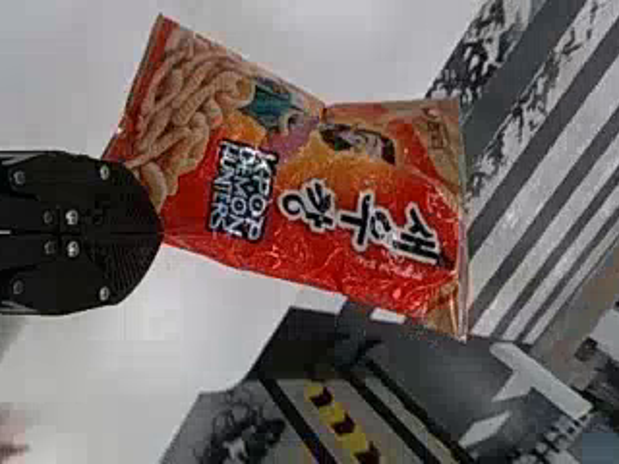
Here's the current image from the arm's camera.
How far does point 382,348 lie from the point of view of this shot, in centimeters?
Approx. 270.1 cm.
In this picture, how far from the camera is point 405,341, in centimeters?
Approx. 293.2 cm.
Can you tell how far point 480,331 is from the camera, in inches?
Approx. 152.6 in.
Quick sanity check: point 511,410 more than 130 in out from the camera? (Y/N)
Y.
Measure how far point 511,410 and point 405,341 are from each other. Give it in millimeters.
Approx. 5682 mm.
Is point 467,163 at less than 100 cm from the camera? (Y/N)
N.
